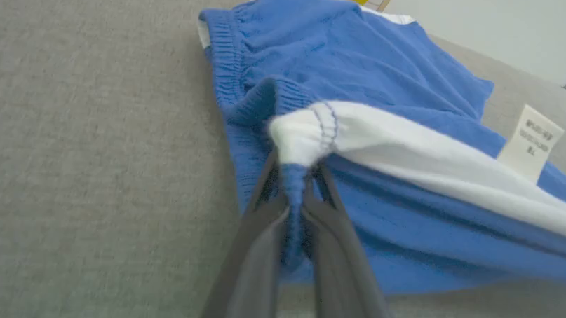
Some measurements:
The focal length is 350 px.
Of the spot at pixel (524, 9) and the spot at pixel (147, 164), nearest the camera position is the spot at pixel (147, 164).
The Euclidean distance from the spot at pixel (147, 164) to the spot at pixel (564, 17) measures 160.9 cm.
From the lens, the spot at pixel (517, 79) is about 46.4 cm away.
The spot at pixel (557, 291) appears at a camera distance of 23.4 cm.
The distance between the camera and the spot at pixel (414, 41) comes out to 31.2 cm.
